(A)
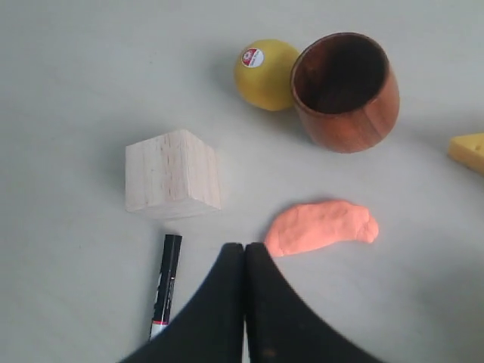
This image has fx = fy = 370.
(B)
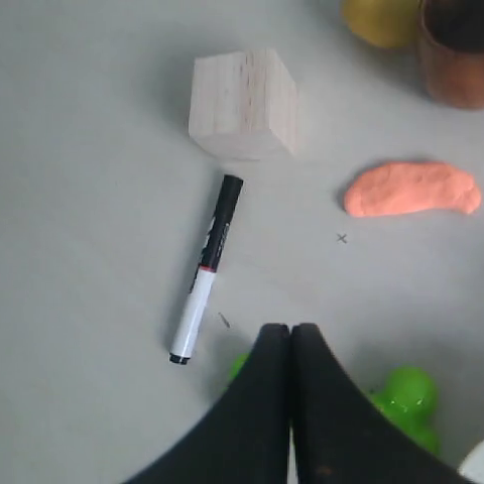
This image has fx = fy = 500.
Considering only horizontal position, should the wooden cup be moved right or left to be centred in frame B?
left
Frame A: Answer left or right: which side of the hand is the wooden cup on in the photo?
right
